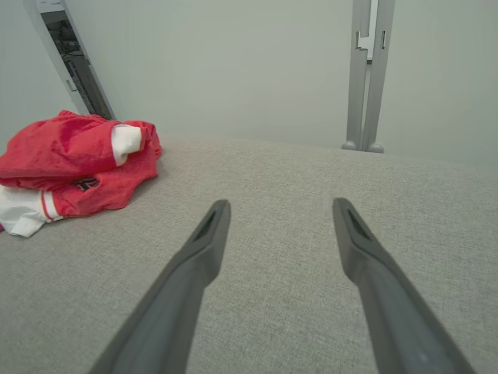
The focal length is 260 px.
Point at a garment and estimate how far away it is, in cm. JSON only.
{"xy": [69, 165], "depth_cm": 30.9}
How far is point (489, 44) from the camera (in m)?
0.465
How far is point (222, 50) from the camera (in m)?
0.703
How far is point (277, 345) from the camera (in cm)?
17.9
